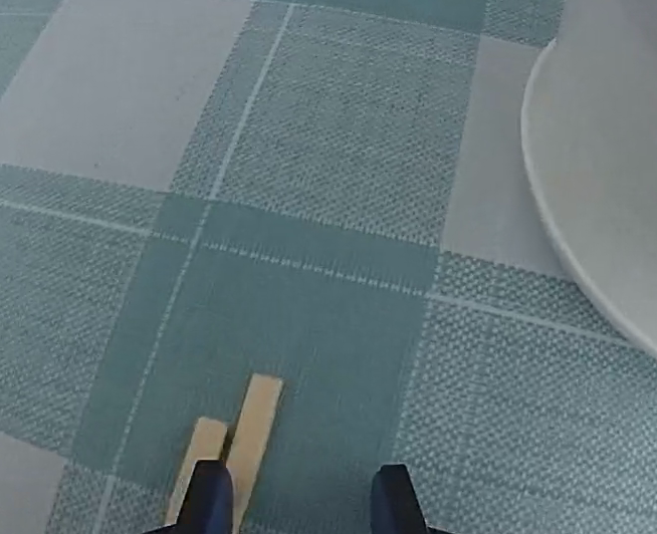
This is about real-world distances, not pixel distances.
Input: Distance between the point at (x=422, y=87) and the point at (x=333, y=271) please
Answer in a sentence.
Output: As the crow flies, the point at (x=422, y=87) to the point at (x=333, y=271) is 5.9 centimetres.
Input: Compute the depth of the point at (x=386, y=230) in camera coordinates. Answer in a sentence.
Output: The point at (x=386, y=230) sits 14.6 centimetres from the camera.
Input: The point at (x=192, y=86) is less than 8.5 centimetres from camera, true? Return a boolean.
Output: False
